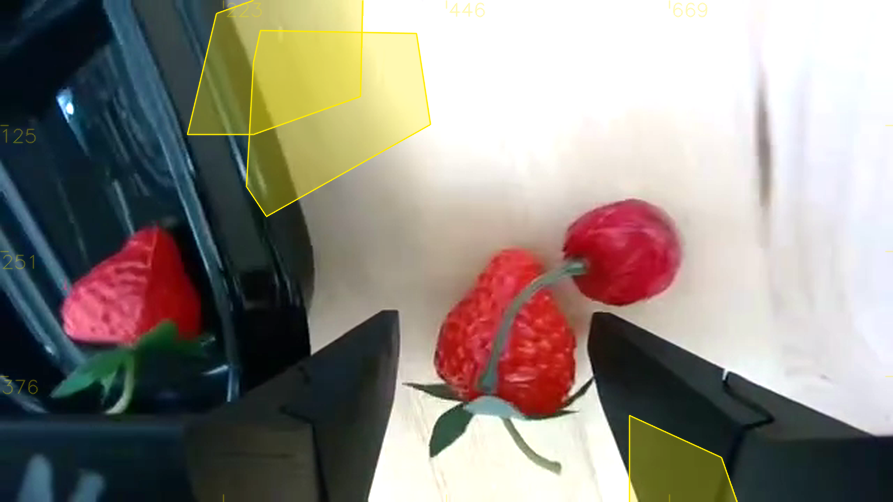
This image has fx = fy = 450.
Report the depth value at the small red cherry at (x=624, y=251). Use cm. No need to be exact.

Approximately 9 cm.

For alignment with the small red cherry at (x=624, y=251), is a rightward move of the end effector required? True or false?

True.

